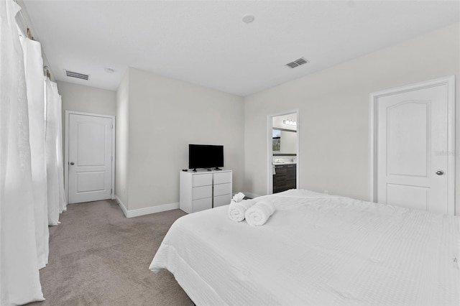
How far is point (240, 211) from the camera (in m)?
1.673
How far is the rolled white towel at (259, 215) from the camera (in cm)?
157.6
